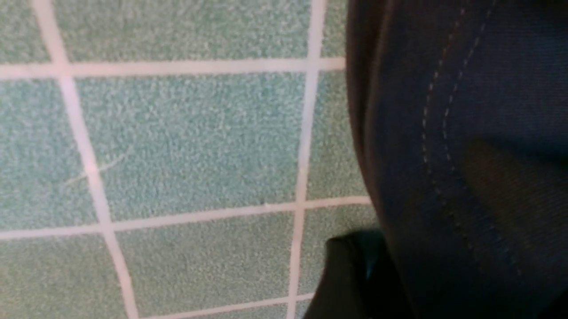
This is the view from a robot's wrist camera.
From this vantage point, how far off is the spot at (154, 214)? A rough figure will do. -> 10 centimeters
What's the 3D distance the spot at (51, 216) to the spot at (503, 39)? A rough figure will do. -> 10 centimeters
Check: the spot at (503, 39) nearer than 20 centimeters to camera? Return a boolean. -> true
